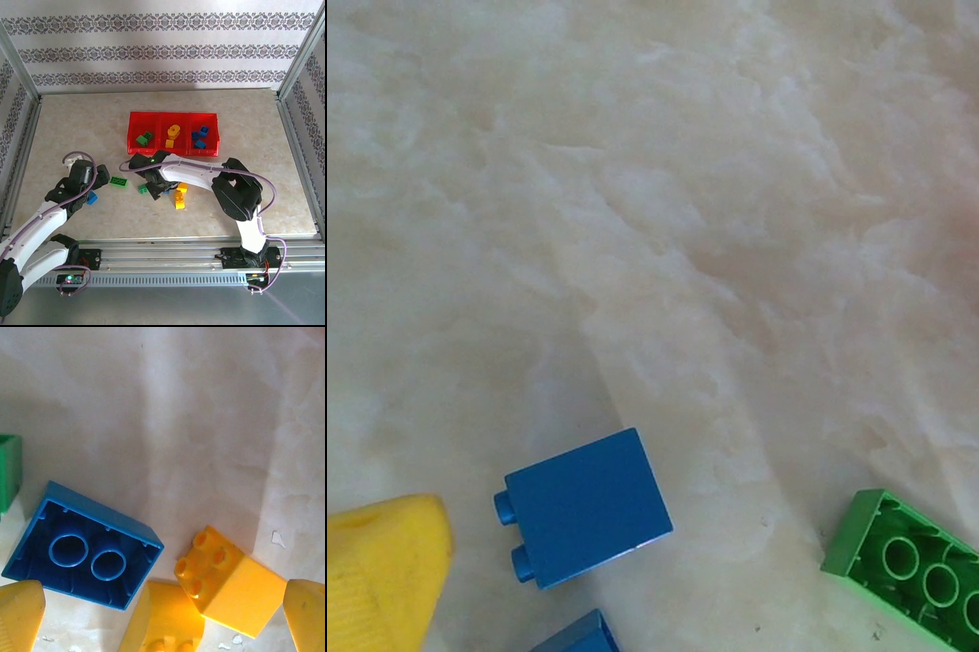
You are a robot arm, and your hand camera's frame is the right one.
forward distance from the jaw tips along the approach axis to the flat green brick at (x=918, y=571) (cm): 5.3
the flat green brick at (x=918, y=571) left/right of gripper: right
